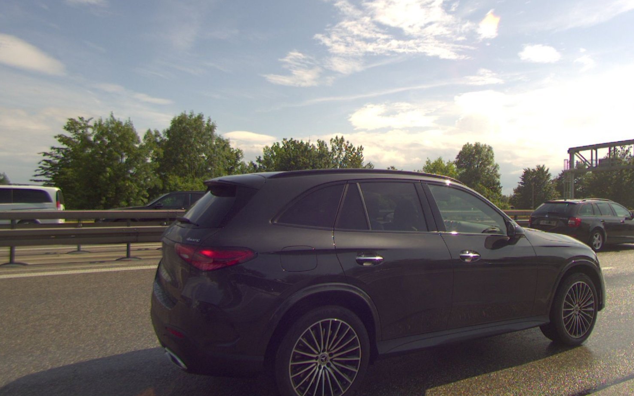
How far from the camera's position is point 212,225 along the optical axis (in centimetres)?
274

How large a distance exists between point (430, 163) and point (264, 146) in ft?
82.8

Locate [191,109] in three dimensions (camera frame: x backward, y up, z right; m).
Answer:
(-39.38, 7.76, -11.34)

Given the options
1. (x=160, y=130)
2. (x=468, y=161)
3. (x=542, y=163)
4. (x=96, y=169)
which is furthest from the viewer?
(x=542, y=163)

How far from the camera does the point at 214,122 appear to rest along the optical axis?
39714mm

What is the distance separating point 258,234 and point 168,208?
1.98ft

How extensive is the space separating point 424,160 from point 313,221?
61.1 m

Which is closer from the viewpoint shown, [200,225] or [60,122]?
[200,225]

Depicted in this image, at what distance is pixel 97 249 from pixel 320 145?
103ft

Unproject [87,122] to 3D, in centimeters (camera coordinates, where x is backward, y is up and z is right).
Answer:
(-4020, 668, -2086)

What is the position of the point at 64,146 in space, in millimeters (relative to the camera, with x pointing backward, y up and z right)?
(-39408, 4474, -22398)

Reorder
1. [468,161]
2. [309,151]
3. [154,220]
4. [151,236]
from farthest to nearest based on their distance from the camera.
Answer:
[468,161] → [309,151] → [154,220] → [151,236]

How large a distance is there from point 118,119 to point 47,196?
17031mm

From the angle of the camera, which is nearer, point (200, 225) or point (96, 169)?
point (200, 225)

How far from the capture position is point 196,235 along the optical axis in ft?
8.85

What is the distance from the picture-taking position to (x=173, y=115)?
40126 millimetres

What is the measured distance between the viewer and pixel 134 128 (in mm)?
34994

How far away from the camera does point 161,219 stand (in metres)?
2.66

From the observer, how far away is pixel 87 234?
8.99 meters

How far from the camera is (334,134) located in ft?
137

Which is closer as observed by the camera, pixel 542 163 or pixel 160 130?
pixel 160 130

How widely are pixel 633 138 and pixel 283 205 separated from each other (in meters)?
52.9

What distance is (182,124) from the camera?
123 feet
